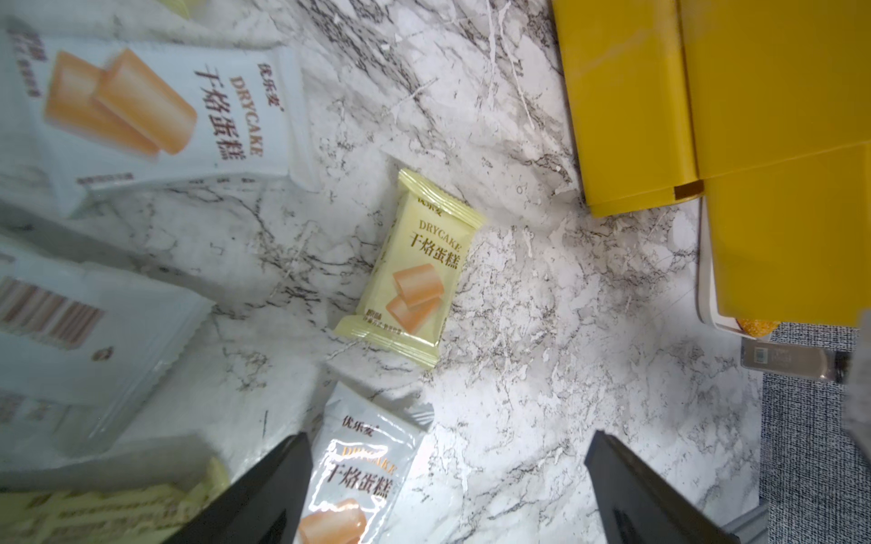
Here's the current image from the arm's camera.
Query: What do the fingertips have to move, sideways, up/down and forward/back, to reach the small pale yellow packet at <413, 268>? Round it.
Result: left 2 centimeters, up 3 centimeters and forward 7 centimeters
